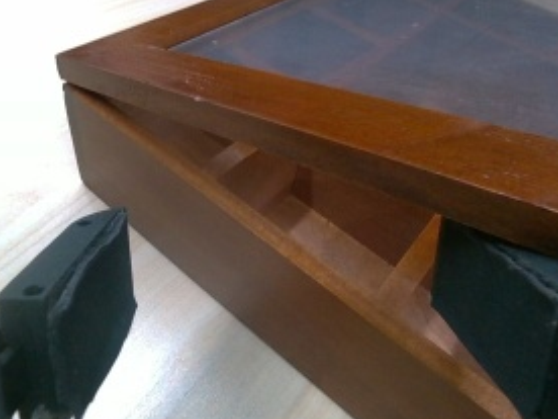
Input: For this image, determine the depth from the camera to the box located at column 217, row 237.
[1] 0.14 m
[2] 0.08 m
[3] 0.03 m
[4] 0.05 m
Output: [1]
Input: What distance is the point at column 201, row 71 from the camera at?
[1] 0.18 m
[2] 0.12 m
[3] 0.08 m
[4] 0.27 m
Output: [2]
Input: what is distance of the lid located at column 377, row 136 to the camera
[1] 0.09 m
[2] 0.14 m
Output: [1]
